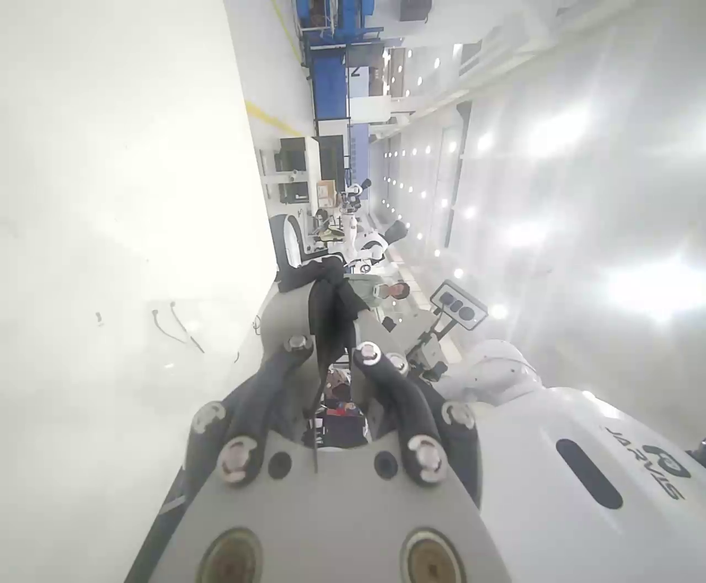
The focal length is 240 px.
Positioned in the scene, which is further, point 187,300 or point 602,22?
point 602,22

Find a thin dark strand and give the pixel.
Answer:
(316, 445)

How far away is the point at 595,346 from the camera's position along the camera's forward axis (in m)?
3.25

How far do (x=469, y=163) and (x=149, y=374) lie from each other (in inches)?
249.66

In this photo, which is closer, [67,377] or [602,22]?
[67,377]

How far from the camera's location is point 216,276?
0.40 m

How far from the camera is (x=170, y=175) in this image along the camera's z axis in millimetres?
309

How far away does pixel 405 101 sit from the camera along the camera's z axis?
565.8cm

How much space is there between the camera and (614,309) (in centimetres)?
305.8

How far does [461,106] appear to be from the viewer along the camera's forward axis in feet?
17.12

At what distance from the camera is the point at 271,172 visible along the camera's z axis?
2.86m

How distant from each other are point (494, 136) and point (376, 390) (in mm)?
6065

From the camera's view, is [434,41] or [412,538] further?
[434,41]

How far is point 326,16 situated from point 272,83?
2.30 metres

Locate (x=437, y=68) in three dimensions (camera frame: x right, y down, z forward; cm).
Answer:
(207.2, -466.4, 520.4)

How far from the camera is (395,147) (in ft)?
20.42

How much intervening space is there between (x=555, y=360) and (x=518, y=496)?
4.67m

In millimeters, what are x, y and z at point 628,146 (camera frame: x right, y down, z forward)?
(3407, -1685, 2901)
